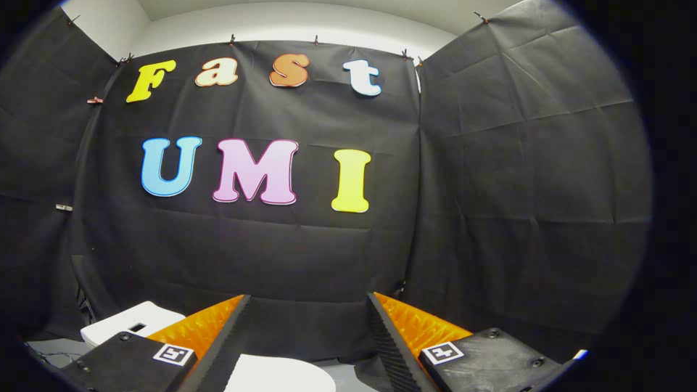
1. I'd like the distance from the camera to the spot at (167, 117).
Roughly 86.0 cm.
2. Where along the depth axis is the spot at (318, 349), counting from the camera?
Roughly 94.8 cm.
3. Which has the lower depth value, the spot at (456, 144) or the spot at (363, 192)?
The spot at (456, 144).
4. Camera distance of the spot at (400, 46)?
Roughly 115.0 cm.
